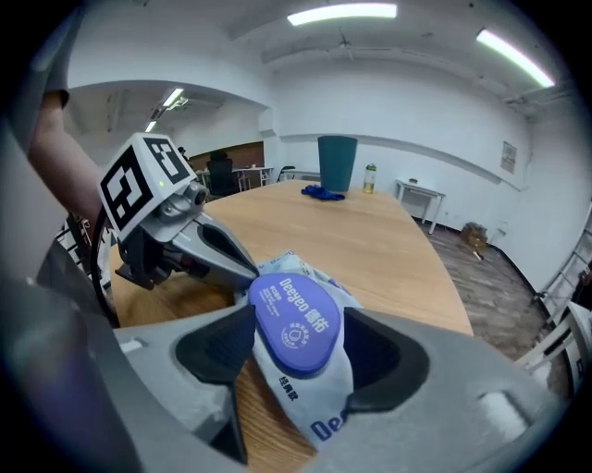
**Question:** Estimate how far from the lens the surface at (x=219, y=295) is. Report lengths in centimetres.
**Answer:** 16 centimetres

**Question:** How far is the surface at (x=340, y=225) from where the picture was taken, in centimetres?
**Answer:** 35 centimetres

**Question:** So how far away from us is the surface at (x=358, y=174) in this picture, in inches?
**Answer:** 98 inches

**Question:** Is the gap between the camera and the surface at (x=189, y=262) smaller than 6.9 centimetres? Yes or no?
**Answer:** no

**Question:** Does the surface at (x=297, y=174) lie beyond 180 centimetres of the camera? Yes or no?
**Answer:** yes

